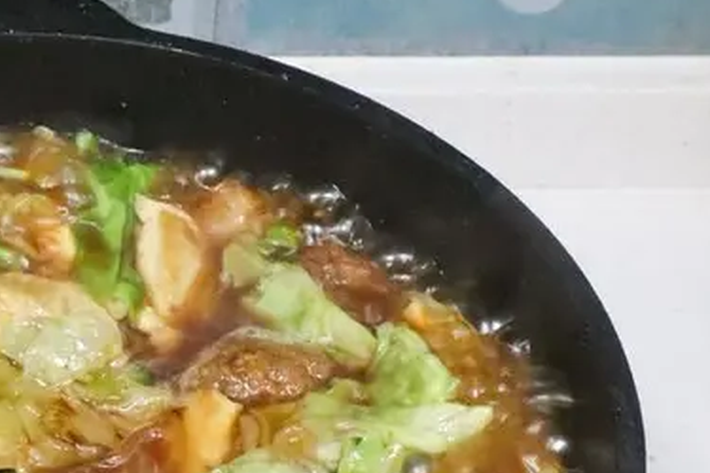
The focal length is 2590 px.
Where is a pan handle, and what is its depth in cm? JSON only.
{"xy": [8, 14], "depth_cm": 73.8}
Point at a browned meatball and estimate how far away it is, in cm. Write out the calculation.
Position in the image: (260, 369)
Opposite edges: (184, 373), (336, 369)
Span in the image = sqrt((336 - 184)**2 + (373 - 369)**2) = 152 px
Physical span ~ 4.1 cm
Distance from the camera = focal length * physical span / span in the image = 2590 * 4.1 / 152 = 69.9 cm
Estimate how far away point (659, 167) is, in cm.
90.4
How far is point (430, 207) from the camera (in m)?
0.723
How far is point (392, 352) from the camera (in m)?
0.712
